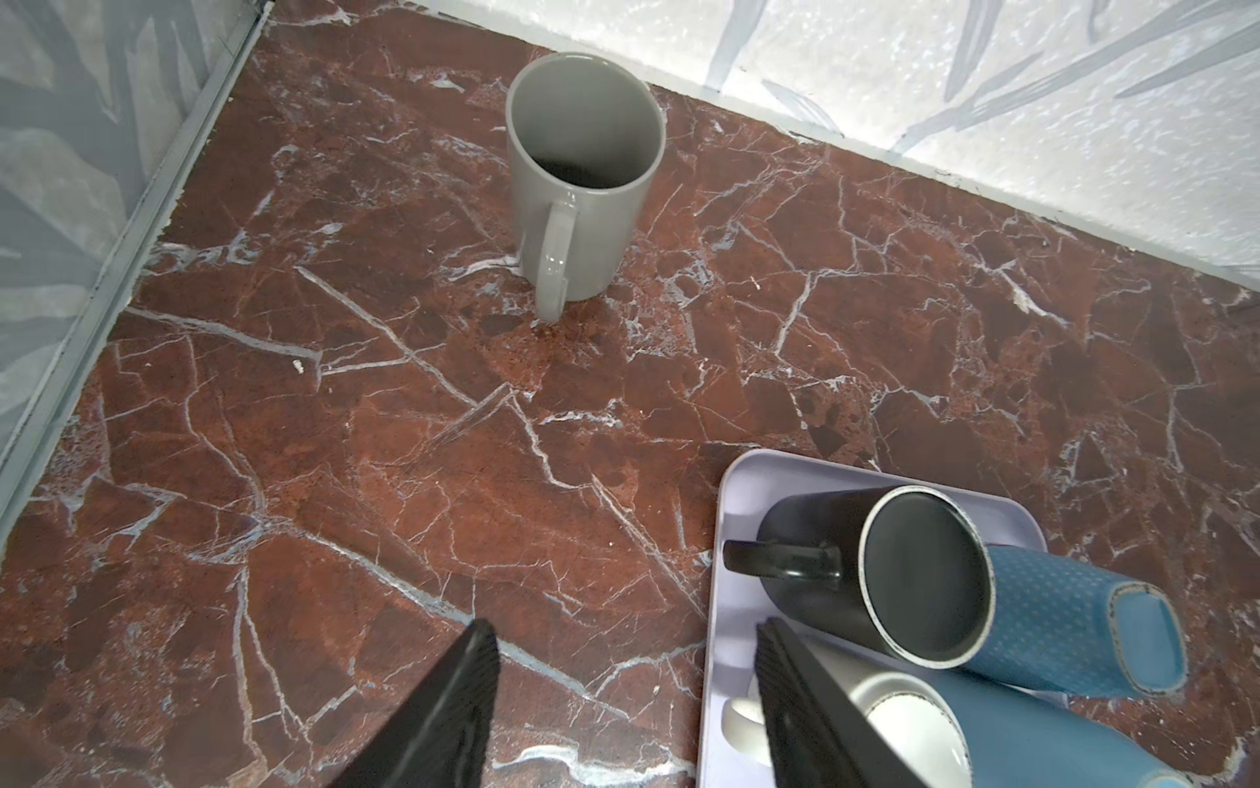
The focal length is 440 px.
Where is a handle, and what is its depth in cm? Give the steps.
Position in the image: (553, 283)
Edges: (547, 322), (562, 203)
Size in the image = √((562 − 547)² + (322 − 203)²) = 120 px
Physical size ≈ 5.9 cm
Distance from the camera = focal length × physical size ÷ size in the image = 440 × 5.9 ÷ 120 = 21.6 cm
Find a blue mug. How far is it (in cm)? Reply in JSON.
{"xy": [1087, 630], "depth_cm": 23.0}
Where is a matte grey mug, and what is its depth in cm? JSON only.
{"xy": [584, 113], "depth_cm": 25.4}
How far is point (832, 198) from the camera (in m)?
0.400
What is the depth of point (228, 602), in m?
0.233
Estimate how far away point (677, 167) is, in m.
0.370
